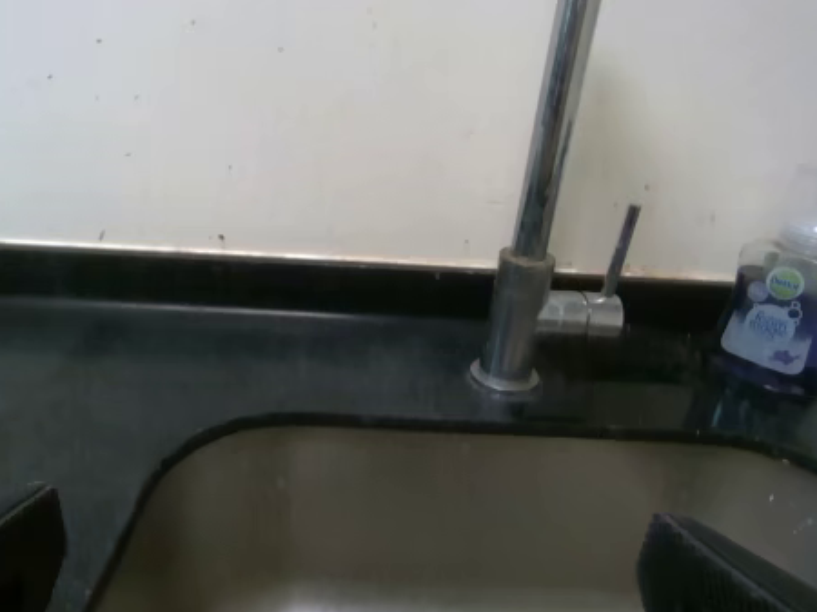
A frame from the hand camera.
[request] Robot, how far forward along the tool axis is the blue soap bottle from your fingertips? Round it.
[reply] 31 cm
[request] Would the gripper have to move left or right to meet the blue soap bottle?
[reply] right
